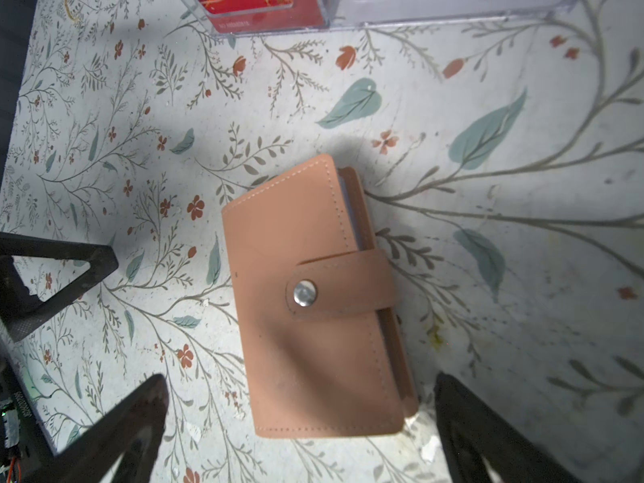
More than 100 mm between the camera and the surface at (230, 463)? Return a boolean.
true
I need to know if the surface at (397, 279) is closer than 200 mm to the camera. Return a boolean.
true
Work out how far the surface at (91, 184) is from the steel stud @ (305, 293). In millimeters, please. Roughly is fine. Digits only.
281
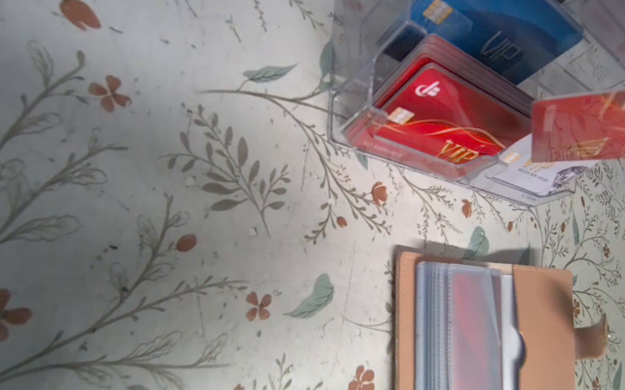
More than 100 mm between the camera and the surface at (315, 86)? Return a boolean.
true
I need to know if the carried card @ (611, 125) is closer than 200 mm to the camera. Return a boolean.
true
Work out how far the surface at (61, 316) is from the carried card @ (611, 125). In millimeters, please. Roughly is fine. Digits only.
185
